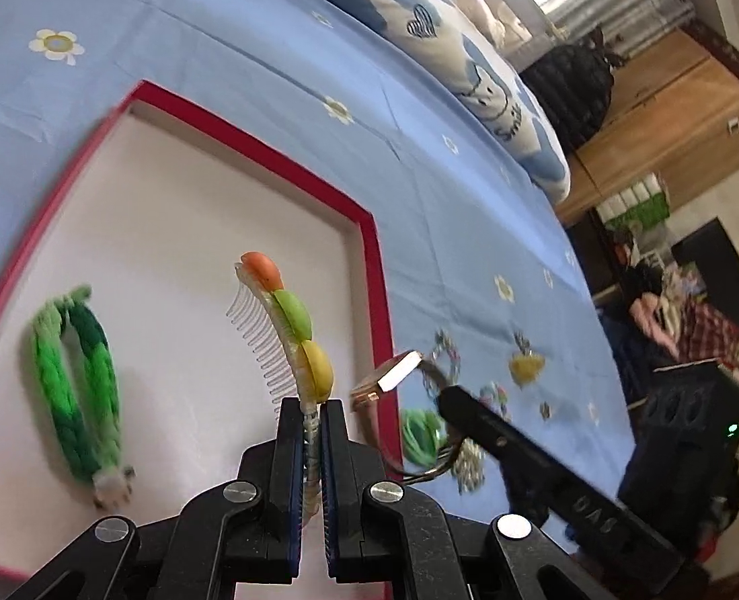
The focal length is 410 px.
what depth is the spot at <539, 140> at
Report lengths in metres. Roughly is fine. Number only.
1.12

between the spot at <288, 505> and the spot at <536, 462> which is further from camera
spot at <536, 462>

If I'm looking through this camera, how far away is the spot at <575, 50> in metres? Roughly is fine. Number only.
1.84

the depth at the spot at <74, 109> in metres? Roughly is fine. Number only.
0.19

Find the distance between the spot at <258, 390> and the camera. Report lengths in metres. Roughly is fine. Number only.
0.21

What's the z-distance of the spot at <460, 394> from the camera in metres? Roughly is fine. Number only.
0.19

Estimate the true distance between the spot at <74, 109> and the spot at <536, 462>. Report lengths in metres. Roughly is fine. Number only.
0.32

